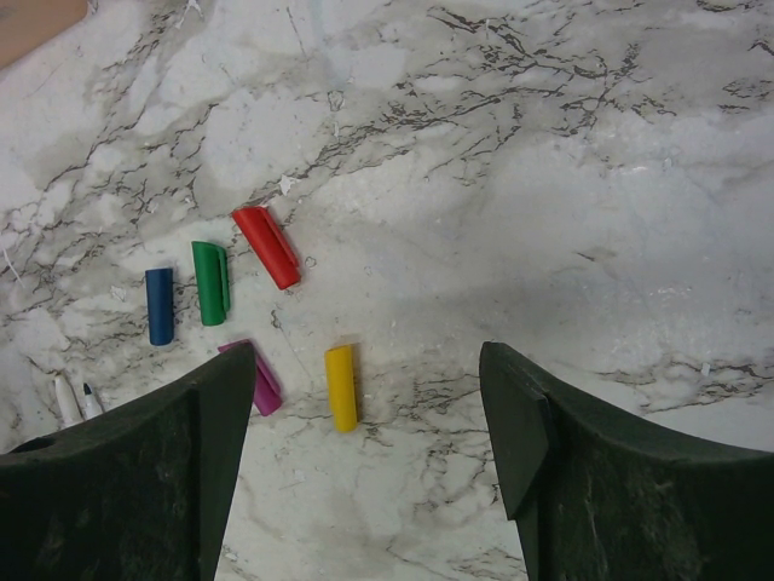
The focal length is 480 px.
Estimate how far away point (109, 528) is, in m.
0.07
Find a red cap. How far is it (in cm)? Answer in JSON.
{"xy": [256, 224], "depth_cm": 21.6}
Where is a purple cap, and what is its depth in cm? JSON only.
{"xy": [267, 400], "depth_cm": 23.7}
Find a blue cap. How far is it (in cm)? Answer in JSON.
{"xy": [160, 277], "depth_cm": 24.0}
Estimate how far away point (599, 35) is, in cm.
16.9
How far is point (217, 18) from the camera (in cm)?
21.1
